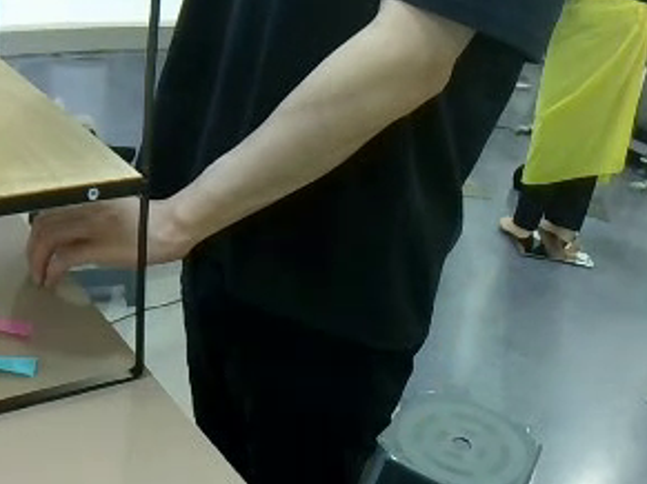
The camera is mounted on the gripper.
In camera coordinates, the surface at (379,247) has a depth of 0.68 meters.
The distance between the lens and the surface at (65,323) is 0.64 meters.
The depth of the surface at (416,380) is 2.24 meters.
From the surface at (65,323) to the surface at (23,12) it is 1.52 meters.
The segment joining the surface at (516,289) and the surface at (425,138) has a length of 2.37 meters.
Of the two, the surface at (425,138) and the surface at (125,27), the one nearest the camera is the surface at (425,138).
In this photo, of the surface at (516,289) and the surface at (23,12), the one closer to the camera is the surface at (23,12).
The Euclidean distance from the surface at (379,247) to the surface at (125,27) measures 1.39 meters.
